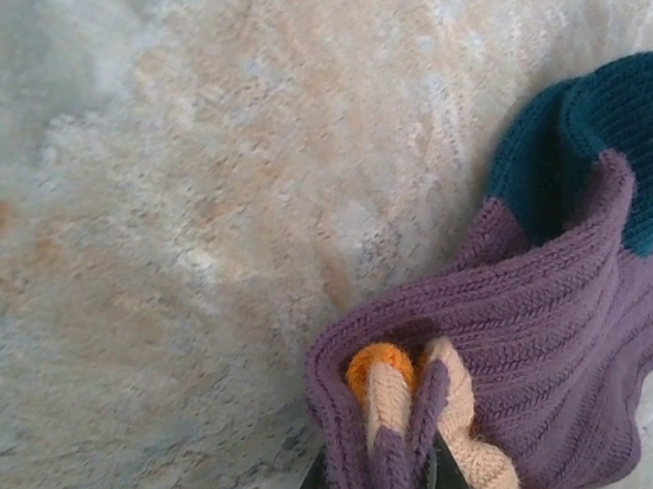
Q1. Does the robot need to move its hand up or down, as its camera sees things, to point at the socks at (556, 344)?
[A] up
[B] down
A1. A

Q2. Is the socks at (556, 344) rightward of where the gripper currently is?
[A] Yes
[B] No
A2. A

Q3. How far does the hand need to go straight ahead to be even with the socks at (556, 344)?
A3. 1.2 cm

